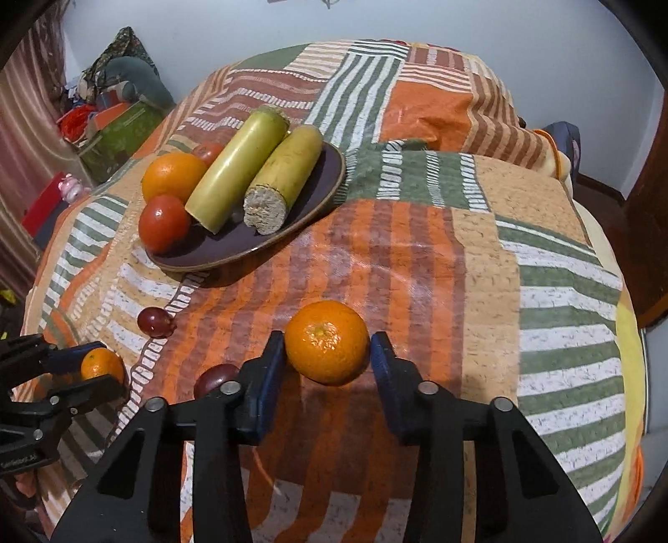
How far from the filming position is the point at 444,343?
118 millimetres

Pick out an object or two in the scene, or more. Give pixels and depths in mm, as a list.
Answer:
- dark plate (317, 188): 178 mm

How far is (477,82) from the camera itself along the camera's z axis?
0.274 metres

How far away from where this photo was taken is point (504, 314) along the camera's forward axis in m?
0.114

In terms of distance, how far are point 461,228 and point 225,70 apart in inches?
19.63

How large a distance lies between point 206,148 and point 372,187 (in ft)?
0.567

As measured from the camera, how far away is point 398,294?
134 millimetres

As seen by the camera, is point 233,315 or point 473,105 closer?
point 233,315

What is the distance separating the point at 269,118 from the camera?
0.174m

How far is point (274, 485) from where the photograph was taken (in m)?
0.082

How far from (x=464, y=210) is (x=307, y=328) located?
5.52 inches

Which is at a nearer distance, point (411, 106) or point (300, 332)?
point (300, 332)

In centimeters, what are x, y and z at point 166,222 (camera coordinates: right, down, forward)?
(-11.5, -4.0, 15.8)

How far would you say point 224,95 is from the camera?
0.325 m

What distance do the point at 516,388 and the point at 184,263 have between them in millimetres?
218

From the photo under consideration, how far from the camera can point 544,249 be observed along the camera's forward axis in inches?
5.30

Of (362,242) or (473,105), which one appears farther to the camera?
(473,105)

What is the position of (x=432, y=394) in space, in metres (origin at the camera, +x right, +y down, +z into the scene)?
(0.033, 0.037, 0.070)
